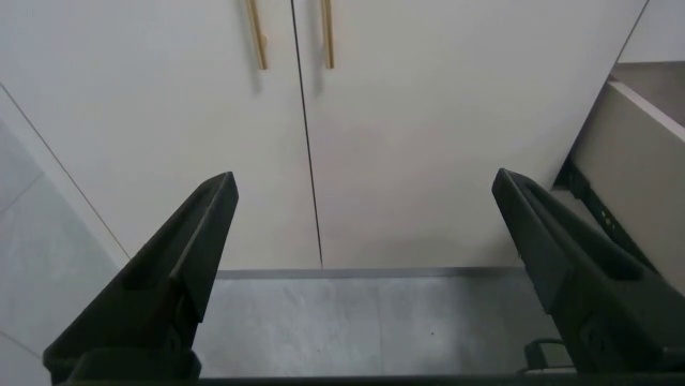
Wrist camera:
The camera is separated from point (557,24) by 41.4 centimetres.
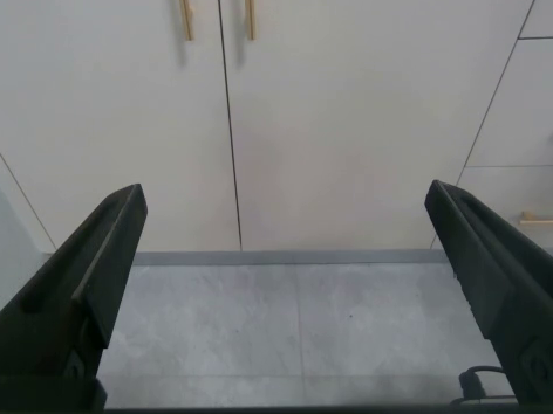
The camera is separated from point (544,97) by 62.2 centimetres.
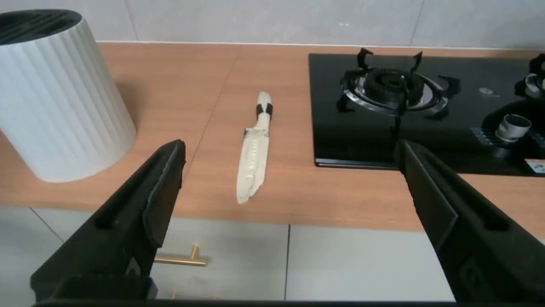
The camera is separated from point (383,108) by 52.5 centimetres.
